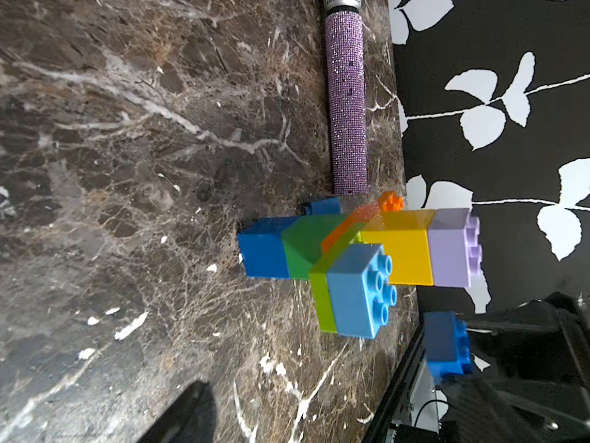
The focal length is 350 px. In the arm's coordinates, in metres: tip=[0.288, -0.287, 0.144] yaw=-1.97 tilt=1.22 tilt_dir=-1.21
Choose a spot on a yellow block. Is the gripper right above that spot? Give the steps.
Yellow block: at (397, 229)
Where the gripper would land: (70, 353)
Offset right in the image ≈ 0.101 m
Offset up in the image ≈ 0.056 m
Image right, in the arm's axes = (cos(yaw), sin(yaw)) = (cos(-1.97), sin(-1.97)) = (-0.389, -0.921)
Image up, in the arm's axes = (-sin(yaw), cos(yaw)) = (0.921, -0.389)
Move = offset right × image right + offset up × image up = 0.101 × (-0.389, -0.921) + 0.056 × (0.921, -0.389) = (0.012, -0.115) m
New position = tip + move = (0.288, -0.287) + (0.012, -0.115) = (0.300, -0.402) m
Distance to move = √(0.012² + (-0.115)²) = 0.116 m
Lined up (within 0.02 m)? 0.116 ≥ 0.02, so no
